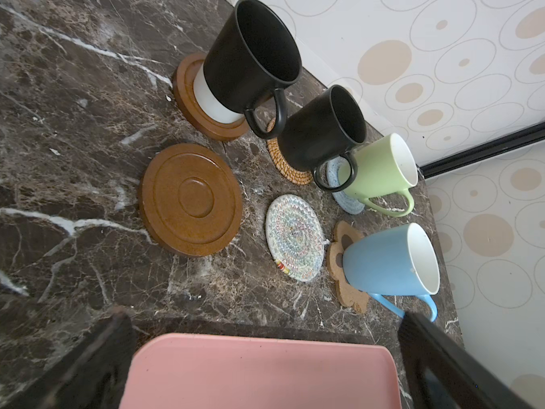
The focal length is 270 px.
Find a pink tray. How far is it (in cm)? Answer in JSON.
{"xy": [202, 375], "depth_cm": 22.9}
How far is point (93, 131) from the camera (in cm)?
23.7
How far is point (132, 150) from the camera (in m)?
0.255
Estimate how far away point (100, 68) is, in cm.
25.9
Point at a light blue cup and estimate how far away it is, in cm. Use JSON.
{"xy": [389, 261], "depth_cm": 33.7}
